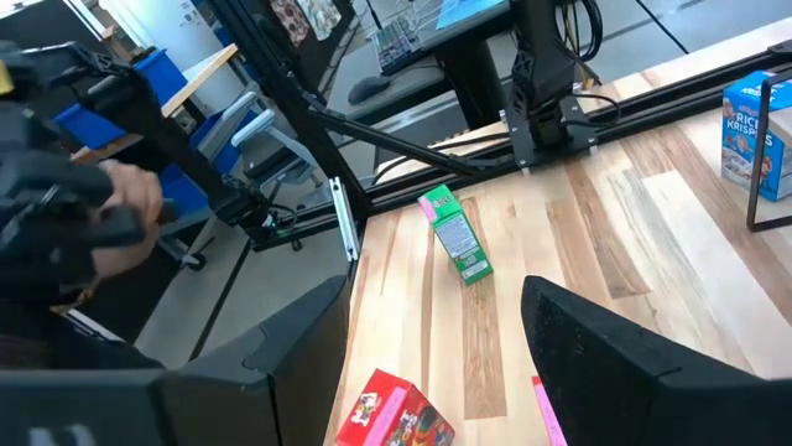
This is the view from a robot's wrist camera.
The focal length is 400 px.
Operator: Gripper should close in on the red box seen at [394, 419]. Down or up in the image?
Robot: down
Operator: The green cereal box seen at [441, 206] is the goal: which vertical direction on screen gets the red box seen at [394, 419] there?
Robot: up
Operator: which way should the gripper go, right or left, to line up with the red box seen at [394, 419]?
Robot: left
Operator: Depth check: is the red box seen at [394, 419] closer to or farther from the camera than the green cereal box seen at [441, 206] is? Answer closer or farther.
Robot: closer
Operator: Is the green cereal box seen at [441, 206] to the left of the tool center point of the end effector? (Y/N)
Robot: N
